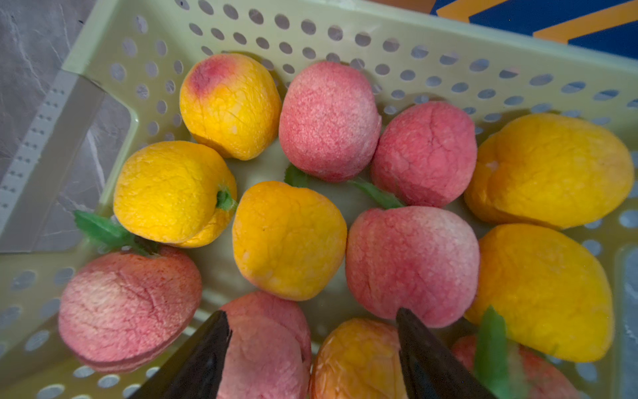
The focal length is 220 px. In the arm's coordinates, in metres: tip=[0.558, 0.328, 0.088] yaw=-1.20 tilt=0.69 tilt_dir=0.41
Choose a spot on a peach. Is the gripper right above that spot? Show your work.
Peach: pixel (331, 119)
Going straight down, the gripper lands at: (316, 295)
Offset right in the image ≈ 0.009 m
Offset up in the image ≈ 0.090 m
Image right, in the arm's axes = (cos(yaw), sin(yaw)) = (cos(-1.20), sin(-1.20)) = (0.362, -0.932)
Image up, in the arm's axes = (-sin(yaw), cos(yaw)) = (0.932, 0.362)
Move = offset right × image right + offset up × image up = 0.009 × (0.362, -0.932) + 0.090 × (0.932, 0.362) = (0.087, 0.024) m
New position = tip + move = (0.558, 0.328) + (0.087, 0.024) = (0.645, 0.352) m
Length of the move = √(0.087² + 0.024²) = 0.090 m
Lined up (within 0.02 m)? 0.090 ≥ 0.02, so no
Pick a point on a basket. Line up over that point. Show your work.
Basket: pixel (503, 75)
Going straight down, the gripper lands at: (316, 295)
Offset right in the image ≈ 0.097 m
Offset up in the image ≈ 0.108 m
Image right, in the arm's axes = (cos(yaw), sin(yaw)) = (cos(-1.20), sin(-1.20)) = (0.362, -0.932)
Image up, in the arm's axes = (-sin(yaw), cos(yaw)) = (0.932, 0.362)
Move = offset right × image right + offset up × image up = 0.097 × (0.362, -0.932) + 0.108 × (0.932, 0.362) = (0.136, -0.051) m
New position = tip + move = (0.558, 0.328) + (0.136, -0.051) = (0.694, 0.277) m
Length of the move = √(0.136² + (-0.051)²) = 0.145 m
Lined up before moving (within 0.02 m)? 0.145 ≥ 0.02, so no
